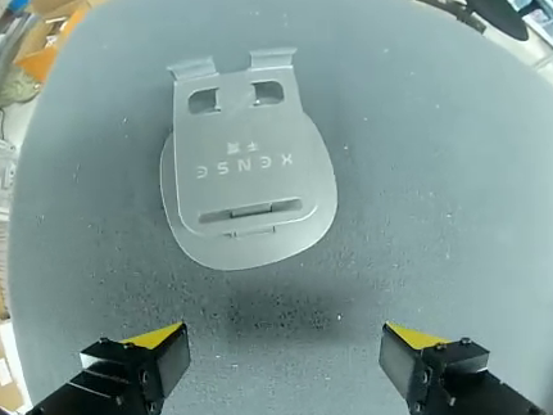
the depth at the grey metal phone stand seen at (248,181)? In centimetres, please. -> 10.9 cm
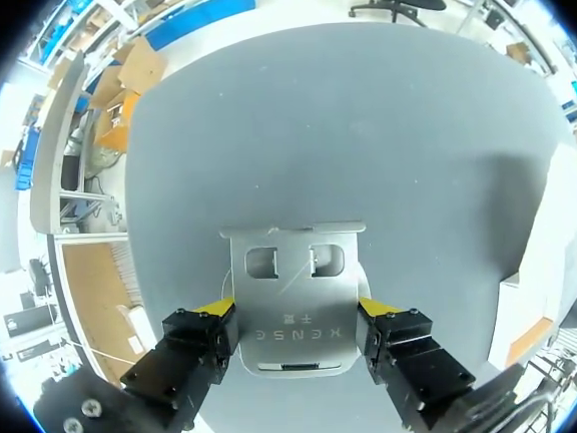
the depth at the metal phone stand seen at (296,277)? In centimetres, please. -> 10.0 cm
